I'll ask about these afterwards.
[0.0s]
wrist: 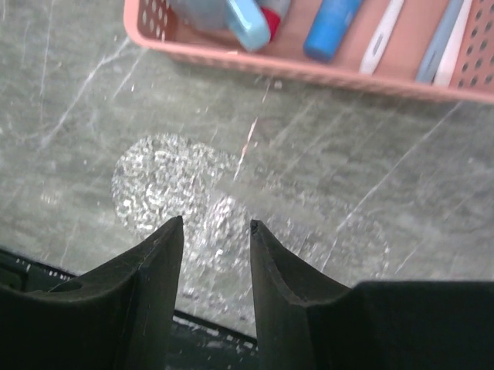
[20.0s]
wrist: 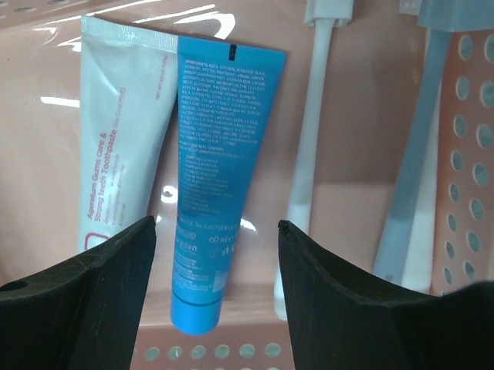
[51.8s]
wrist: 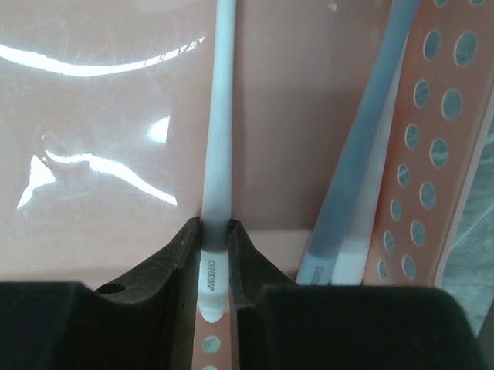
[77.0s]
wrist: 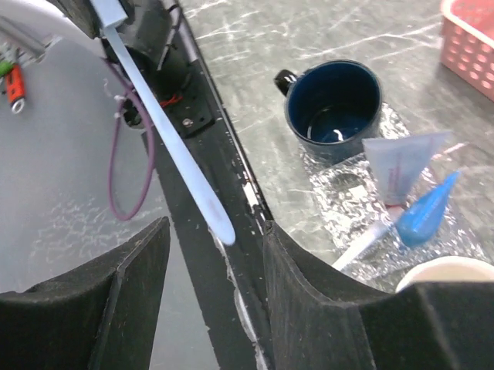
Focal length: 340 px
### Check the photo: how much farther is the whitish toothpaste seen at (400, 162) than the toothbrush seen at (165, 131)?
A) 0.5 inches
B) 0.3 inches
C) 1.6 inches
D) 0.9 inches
C

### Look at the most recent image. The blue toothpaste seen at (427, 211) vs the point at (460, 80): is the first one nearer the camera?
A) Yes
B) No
A

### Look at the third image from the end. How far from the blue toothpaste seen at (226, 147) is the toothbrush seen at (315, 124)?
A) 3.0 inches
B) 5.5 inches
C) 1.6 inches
C

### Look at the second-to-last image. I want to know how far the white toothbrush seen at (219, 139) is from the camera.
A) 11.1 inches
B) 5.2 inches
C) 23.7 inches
B

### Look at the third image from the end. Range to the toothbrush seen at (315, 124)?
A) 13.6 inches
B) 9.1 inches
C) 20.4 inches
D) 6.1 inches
D

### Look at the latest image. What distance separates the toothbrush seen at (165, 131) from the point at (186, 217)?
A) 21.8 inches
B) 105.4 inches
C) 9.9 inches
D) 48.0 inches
C

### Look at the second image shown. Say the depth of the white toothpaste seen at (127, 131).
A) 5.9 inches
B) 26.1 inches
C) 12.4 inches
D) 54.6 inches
A

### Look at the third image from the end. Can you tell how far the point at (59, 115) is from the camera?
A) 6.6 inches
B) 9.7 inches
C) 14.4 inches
A

